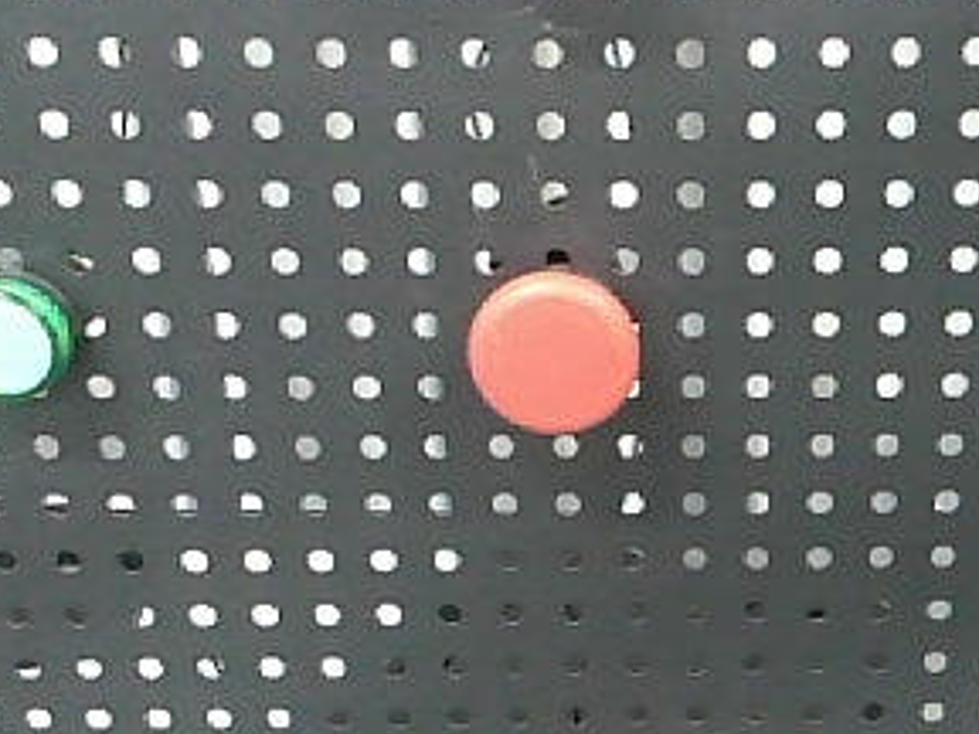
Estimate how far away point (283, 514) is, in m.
0.417
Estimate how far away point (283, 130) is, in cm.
37.6
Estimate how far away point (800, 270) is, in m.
0.390
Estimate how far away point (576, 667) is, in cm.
43.9
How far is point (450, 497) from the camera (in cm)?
41.6
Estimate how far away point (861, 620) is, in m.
0.433
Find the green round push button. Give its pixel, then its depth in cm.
(8, 338), 38.6 cm
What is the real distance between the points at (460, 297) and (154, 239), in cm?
7.1
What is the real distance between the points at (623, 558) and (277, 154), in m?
0.128
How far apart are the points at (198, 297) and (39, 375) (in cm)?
4.1
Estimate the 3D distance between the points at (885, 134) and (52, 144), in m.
0.190
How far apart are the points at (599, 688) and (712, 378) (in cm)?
9.2
